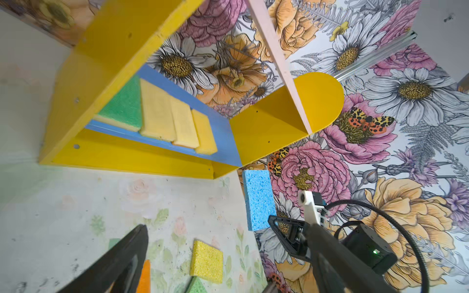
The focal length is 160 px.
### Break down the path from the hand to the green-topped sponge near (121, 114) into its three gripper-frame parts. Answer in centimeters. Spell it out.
Sixteen centimetres left, one centimetre up, nineteen centimetres forward

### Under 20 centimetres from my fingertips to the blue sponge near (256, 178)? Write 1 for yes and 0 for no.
0

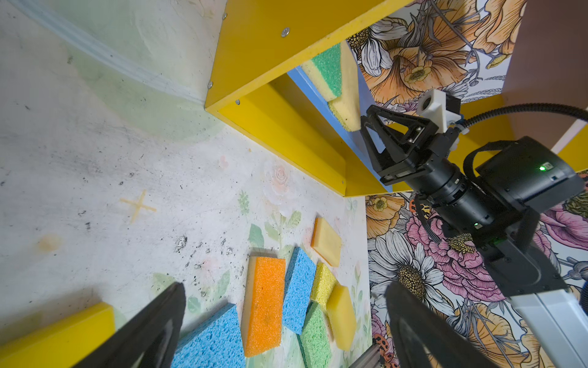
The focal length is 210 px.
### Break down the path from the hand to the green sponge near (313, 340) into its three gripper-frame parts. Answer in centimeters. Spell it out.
Five centimetres right, thirty-five centimetres down, sixteen centimetres forward

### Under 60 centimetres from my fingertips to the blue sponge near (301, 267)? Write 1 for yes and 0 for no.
1

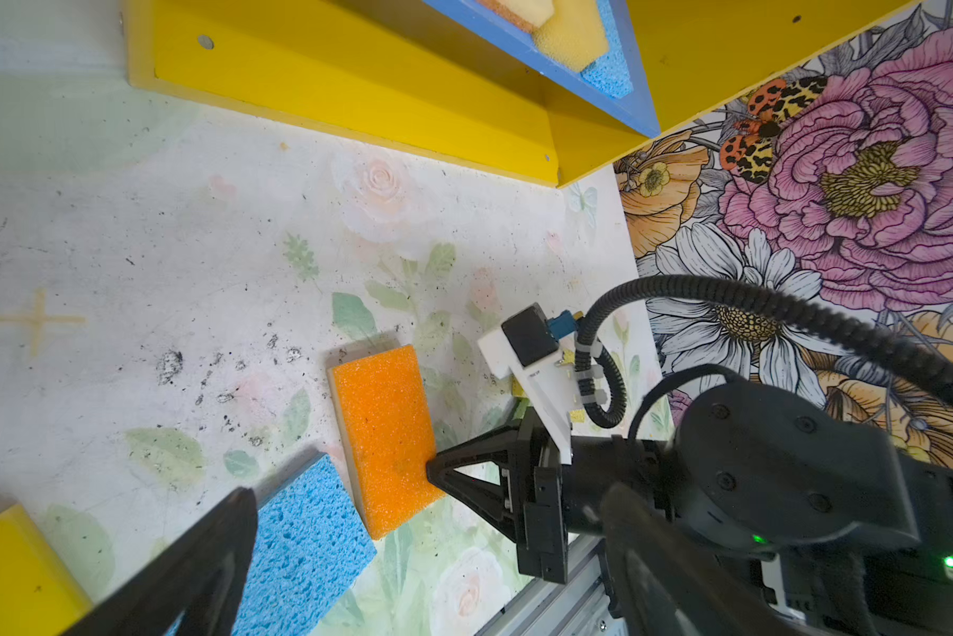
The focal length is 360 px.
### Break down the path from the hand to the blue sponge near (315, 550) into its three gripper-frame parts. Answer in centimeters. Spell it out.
Seven centimetres left, fourteen centimetres down, eight centimetres forward

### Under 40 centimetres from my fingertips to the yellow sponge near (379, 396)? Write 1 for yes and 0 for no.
1

